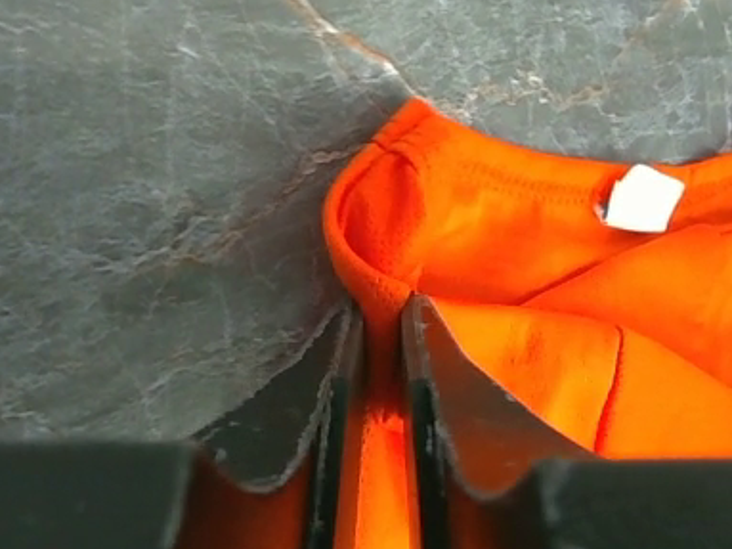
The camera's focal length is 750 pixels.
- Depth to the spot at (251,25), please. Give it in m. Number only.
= 0.149
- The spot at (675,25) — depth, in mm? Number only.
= 223
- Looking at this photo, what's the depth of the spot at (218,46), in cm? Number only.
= 14.5
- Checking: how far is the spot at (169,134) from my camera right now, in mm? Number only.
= 142
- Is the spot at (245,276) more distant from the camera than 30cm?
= No
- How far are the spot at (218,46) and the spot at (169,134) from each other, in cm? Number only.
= 2.0
